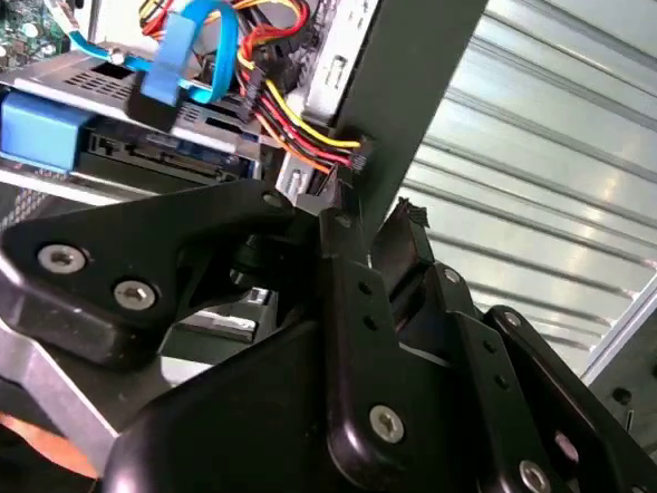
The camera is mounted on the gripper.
real distance the spot at pixel (200, 10) to the power plug at (355, 152) (cm)	6.9
real distance the spot at pixel (390, 165) to the spot at pixel (216, 107) (cm)	11.3
real distance the spot at pixel (259, 41) to the spot at pixel (646, 125) (cm)	36.7
real distance the spot at pixel (527, 340) to the spot at pixel (387, 5) (cm)	12.0
the power plug at (355, 152) range from camera (cm)	16.3
the spot at pixel (527, 340) camera range (cm)	11.1
